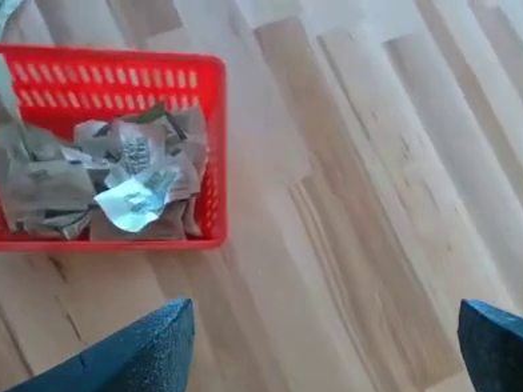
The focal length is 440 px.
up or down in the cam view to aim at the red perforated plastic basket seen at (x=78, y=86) up
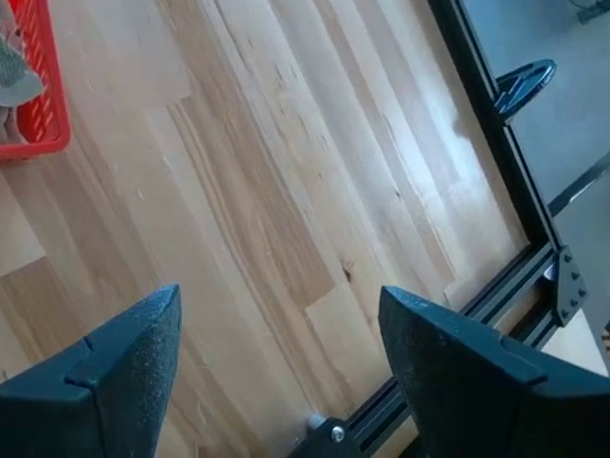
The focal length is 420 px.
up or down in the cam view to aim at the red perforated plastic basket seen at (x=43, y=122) up
